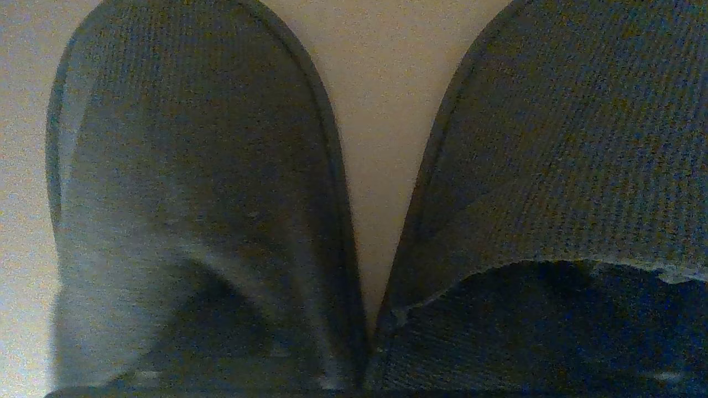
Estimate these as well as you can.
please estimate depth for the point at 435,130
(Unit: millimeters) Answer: 122 mm
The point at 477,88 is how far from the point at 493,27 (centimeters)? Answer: 2.4 cm
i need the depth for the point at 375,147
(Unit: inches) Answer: 5.0 in
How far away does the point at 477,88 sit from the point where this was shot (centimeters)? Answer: 11.6 cm
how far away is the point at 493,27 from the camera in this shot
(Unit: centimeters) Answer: 12.1 cm
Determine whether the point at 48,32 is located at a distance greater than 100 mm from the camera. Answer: Yes
